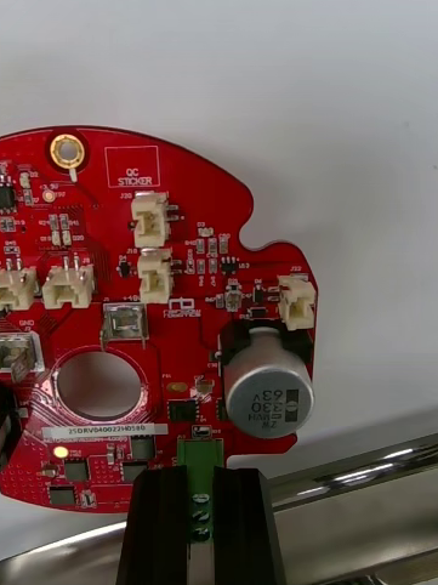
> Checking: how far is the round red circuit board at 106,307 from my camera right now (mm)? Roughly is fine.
It's roughly 100 mm from the lens.
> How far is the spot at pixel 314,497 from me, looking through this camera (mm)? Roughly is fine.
That's 148 mm.
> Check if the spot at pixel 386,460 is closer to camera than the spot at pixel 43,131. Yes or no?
no
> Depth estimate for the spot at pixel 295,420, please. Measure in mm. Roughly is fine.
Roughly 98 mm.
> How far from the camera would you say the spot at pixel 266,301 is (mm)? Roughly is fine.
I'd estimate 106 mm.
